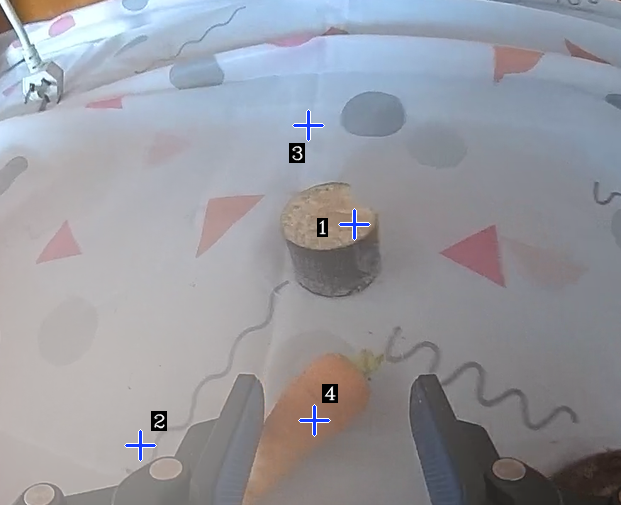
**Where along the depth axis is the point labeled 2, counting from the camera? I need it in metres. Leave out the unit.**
0.127

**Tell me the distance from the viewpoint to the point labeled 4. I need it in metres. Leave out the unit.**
0.113

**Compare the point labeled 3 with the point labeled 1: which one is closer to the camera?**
point labeled 1

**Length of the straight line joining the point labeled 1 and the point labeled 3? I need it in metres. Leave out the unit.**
0.079

